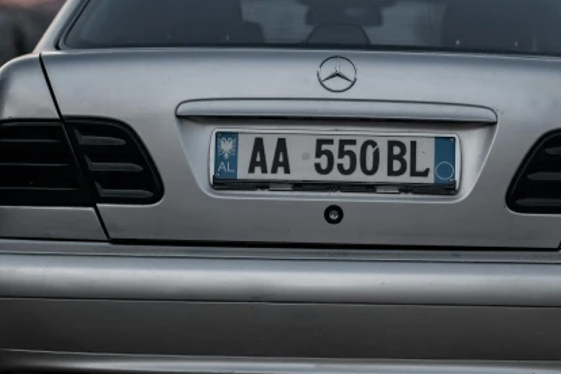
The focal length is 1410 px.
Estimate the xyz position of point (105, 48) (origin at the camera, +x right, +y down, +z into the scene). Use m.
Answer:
(-0.47, -0.38, 3.84)

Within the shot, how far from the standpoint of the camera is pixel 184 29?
3.98 meters

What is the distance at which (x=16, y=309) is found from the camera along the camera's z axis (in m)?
3.53

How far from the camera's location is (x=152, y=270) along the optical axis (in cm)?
344

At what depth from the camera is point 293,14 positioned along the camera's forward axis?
4.17 m

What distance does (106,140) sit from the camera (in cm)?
352

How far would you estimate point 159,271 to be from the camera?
3.44 meters

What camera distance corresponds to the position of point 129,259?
347cm

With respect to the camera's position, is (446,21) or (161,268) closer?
(161,268)

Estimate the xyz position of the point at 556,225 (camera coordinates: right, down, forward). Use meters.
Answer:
(0.68, 0.10, 3.48)

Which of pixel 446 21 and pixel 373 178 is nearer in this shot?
pixel 373 178

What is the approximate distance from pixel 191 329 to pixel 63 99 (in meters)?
0.67

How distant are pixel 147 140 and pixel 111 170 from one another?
118mm

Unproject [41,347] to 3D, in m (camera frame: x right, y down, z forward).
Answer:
(-0.60, 0.40, 3.57)

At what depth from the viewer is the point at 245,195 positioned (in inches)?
135

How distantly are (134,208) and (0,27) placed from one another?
13345mm

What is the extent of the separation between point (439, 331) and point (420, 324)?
0.05 metres

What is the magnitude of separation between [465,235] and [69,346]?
3.34ft

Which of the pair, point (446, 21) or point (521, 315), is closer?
point (521, 315)

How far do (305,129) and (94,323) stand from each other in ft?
2.30

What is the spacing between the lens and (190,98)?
3485 millimetres
